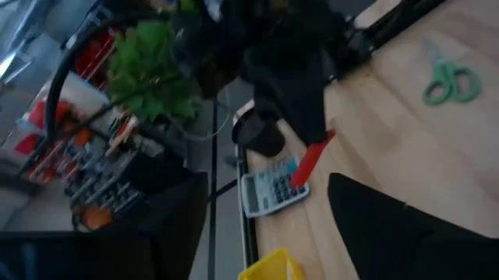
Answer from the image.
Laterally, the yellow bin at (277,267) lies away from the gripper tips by 0.036 metres right.
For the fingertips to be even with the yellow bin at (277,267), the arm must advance 0.245 metres.
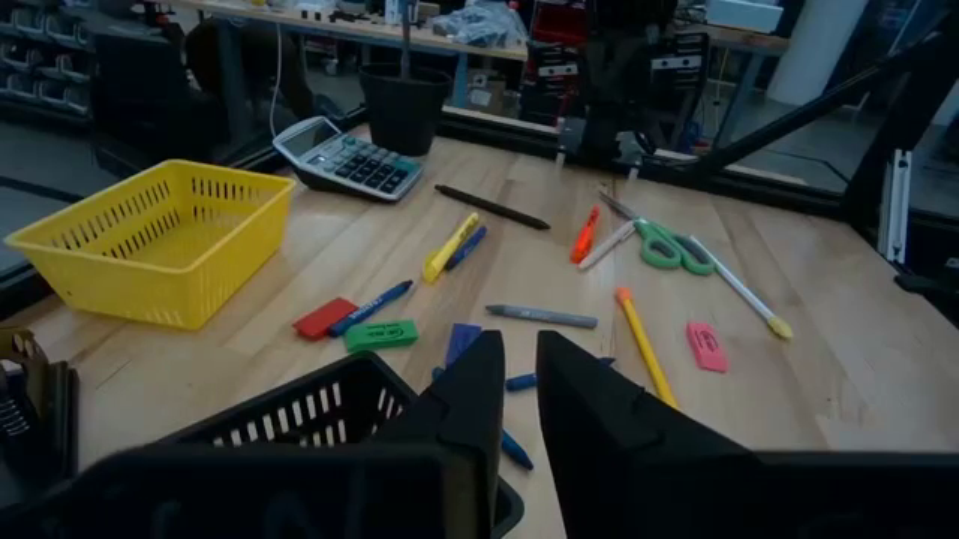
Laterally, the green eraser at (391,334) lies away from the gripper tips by 0.074 metres left.
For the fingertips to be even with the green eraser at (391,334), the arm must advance 0.205 metres.
